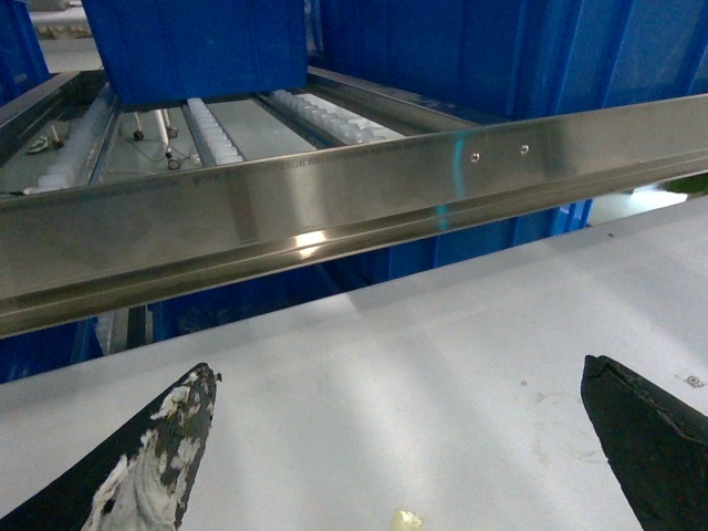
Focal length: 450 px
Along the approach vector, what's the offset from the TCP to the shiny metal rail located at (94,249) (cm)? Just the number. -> 20.2
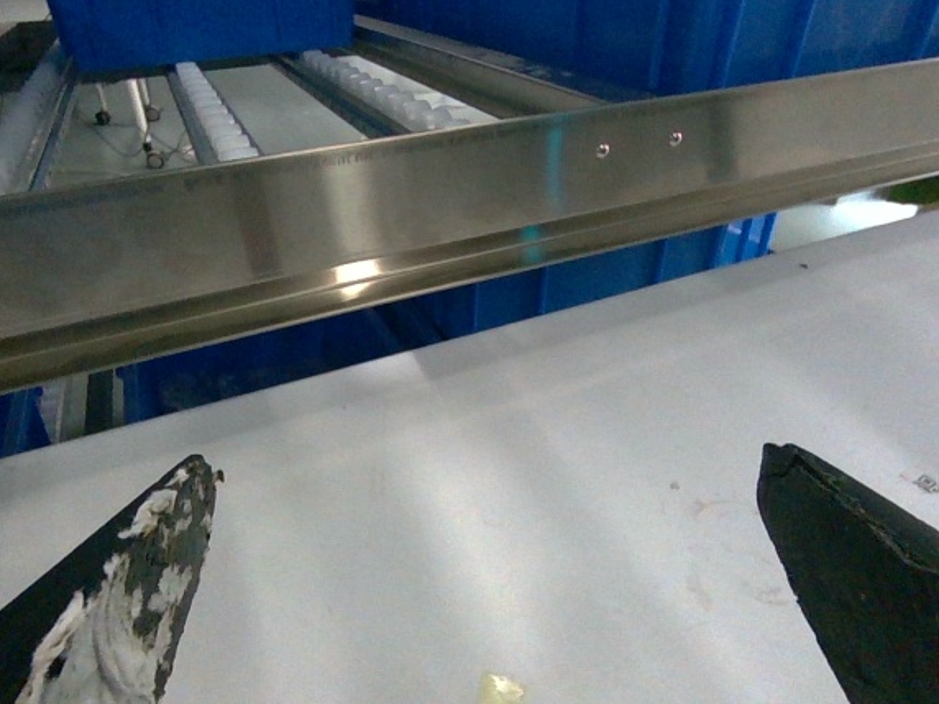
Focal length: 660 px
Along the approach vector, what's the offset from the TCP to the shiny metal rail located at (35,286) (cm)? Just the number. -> 20.2
